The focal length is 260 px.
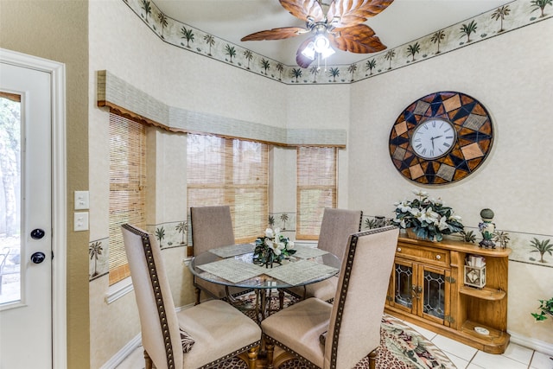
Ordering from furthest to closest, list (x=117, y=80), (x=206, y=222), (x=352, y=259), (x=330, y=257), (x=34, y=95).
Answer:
(x=206, y=222), (x=330, y=257), (x=117, y=80), (x=34, y=95), (x=352, y=259)

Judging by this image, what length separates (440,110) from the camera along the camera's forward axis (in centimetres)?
263

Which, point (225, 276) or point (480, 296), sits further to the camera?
point (480, 296)

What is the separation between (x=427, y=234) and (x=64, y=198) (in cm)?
285

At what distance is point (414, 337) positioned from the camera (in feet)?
7.32

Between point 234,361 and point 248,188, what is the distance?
1.83 meters

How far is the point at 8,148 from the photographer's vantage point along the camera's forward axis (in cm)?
145

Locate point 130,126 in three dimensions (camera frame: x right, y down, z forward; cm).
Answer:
(-127, -50, 223)

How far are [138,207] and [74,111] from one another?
38.8 inches

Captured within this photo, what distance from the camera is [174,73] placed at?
8.50 ft

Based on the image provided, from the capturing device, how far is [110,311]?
1860 millimetres

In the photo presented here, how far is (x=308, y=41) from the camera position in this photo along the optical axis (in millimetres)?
2102

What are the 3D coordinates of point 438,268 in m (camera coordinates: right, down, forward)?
(1.47, 0.76, 2.32)

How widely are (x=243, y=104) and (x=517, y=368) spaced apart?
11.3 feet

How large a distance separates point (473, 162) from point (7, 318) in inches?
143

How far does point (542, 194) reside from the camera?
2.08 metres

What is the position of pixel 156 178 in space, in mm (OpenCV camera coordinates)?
(-1135, -57, 2422)

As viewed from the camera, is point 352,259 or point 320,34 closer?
point 352,259

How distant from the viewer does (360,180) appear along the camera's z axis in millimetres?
3318

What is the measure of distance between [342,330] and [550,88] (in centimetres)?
253

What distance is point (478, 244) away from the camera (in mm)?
2322

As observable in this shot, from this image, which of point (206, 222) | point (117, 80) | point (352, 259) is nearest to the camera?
point (352, 259)
